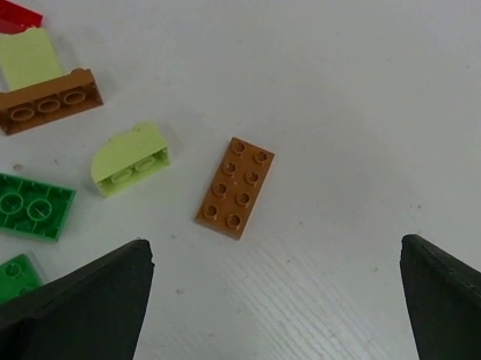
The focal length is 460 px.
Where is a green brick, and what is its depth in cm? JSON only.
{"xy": [17, 205], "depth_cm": 26.9}
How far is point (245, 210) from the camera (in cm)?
29.7
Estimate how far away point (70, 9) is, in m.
0.330
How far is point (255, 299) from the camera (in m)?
0.289
